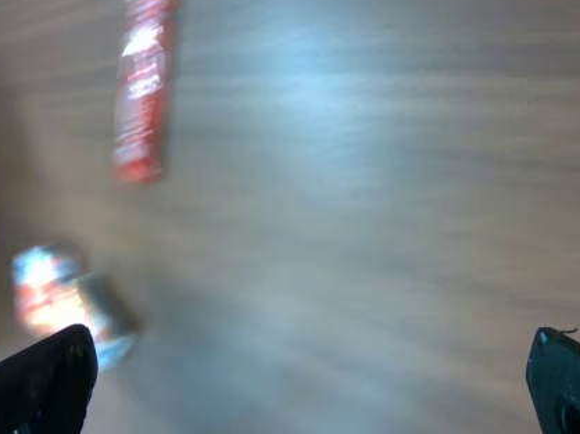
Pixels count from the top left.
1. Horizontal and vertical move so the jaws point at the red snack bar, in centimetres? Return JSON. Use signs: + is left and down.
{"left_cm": 12.2, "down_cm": -1.8}
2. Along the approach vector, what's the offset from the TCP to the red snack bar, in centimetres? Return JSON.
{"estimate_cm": 25.8}
